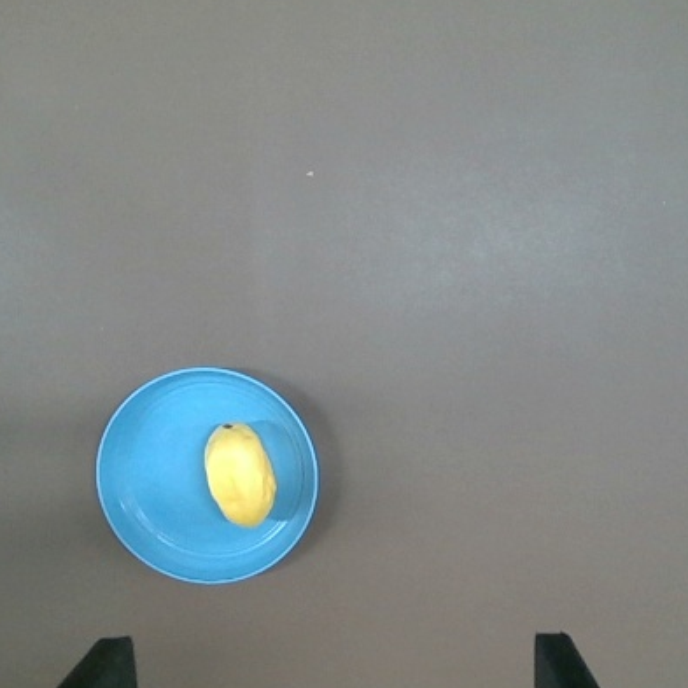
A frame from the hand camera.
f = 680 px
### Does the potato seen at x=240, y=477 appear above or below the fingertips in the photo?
Above

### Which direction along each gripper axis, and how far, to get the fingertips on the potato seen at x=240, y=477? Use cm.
left by 10.0 / down by 4.9 / forward by 39.2

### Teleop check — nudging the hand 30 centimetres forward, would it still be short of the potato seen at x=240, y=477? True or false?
True

